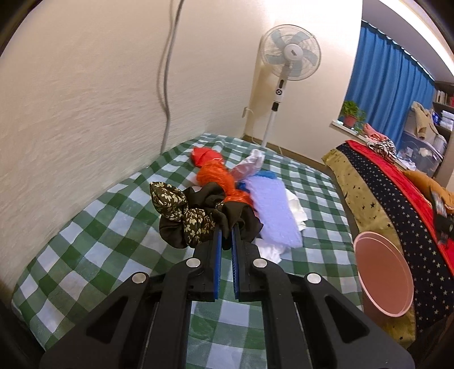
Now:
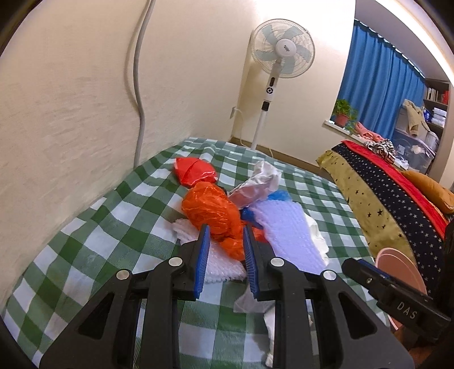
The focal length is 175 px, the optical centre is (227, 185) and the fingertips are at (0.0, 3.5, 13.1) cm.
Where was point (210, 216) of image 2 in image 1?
[214, 180]
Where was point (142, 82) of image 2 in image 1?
[169, 89]
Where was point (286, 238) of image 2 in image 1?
[269, 205]
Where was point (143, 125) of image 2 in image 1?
[169, 122]
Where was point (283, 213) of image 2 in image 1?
[267, 185]
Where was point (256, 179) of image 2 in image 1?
[247, 159]
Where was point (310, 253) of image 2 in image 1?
[289, 218]
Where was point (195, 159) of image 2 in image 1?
[207, 149]
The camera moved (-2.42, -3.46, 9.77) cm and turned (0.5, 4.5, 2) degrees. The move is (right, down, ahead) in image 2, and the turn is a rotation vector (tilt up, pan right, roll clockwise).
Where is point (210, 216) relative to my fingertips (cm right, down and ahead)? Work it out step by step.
Match in image 1: (214, 180)
Lens distortion: small
Without the rotation = (214, 180) rotated by (-0.5, -4.5, -2) degrees = (200, 182)
Shift in y = 182 - 216 = -34 px
Pixels from centre = 182 - 185 = -3 px
Depth = (focal length * move down - pixels from centre * move ahead) / shift = (175 * (-3.46) - (-3) * 9.77) / (-34) = (-605.5 - (-29.31)) / (-34) = -576.19 / (-34) = 16.9 cm
Right of the camera = (x - centre x) * depth / focal length = (210 - 227) * 16.9 / 175 = -1.6 cm
Down from the camera = (y - centre y) * depth / focal length = (216 - 185) * 16.9 / 175 = 3.0 cm
Offset = (right, down, depth) - fingertips = (-1.6, 3.0, 16.9) - (0.0, 3.5, 13.1) = (-1.6, -0.5, 3.8) cm
Between the fingers? no
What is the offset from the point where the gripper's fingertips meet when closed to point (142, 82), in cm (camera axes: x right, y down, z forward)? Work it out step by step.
Match in image 1: (169, 89)
Lens distortion: too large to triangulate
Estimated depth ~ 21.1 cm
Right of the camera ~ -13.0 cm
Down from the camera ~ -15.9 cm
Offset = (right, down, depth) - fingertips = (-13.0, -15.9, 21.1) - (0.0, 3.5, 13.1) = (-13.0, -19.4, 8.0) cm
Between the fingers? no
